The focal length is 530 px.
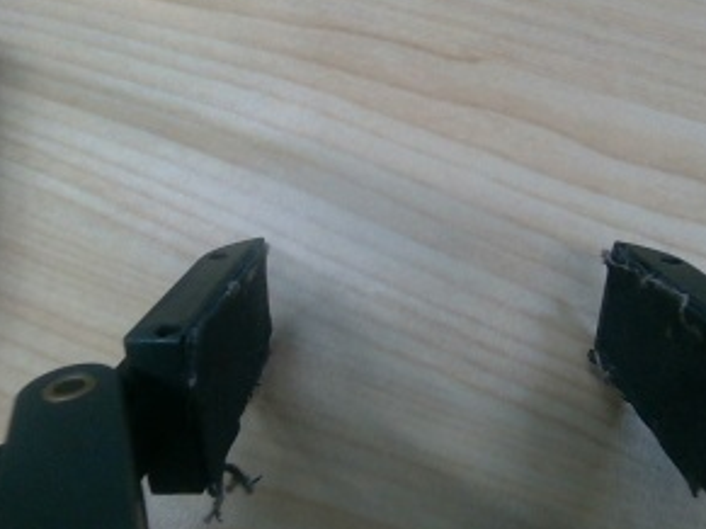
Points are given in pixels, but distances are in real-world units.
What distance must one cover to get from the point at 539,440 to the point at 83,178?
119 mm

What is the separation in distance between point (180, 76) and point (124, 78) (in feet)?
0.049

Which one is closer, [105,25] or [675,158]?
[675,158]

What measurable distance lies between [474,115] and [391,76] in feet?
0.083

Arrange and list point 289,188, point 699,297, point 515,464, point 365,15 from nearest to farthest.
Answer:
point 699,297
point 515,464
point 289,188
point 365,15

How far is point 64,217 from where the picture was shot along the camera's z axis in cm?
12.5

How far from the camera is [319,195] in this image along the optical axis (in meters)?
0.125

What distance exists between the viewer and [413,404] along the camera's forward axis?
104 mm

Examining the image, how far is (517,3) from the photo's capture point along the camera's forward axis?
0.153 metres

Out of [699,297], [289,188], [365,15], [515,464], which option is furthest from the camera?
[365,15]

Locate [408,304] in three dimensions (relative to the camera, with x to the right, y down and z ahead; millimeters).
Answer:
(12, 9, 113)

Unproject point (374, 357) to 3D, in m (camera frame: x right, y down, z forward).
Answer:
(0.005, 0.019, 0.108)

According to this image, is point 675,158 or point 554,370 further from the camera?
point 675,158

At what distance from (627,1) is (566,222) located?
8.4 cm

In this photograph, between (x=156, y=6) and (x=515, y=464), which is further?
(x=156, y=6)

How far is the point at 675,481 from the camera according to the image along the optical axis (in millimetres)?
96

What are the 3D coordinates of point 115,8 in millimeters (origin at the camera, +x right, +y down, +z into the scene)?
(-70, -75, 156)

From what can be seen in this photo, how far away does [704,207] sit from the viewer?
121 mm

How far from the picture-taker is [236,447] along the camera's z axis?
0.333 ft

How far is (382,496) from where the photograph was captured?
3.81 inches

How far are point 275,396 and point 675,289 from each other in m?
0.073

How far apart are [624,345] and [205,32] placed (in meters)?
0.135

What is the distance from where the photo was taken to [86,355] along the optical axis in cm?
11.1
